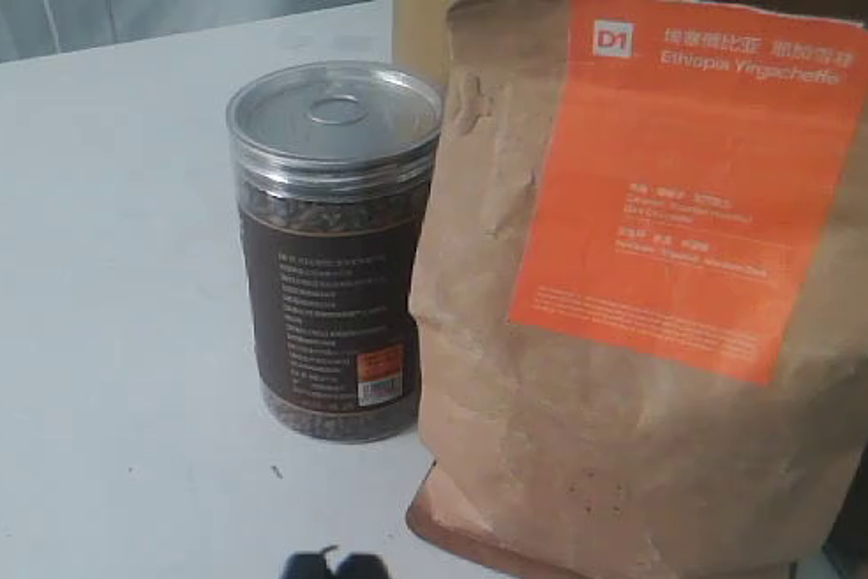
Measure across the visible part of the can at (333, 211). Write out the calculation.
Actual size ≈ 13.5 cm
Edge pixels: (333, 62), (333, 440)
Size in pixels = 440 - 62 = 378 px
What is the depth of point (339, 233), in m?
0.268
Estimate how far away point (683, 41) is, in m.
0.193
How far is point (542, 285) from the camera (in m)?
0.225
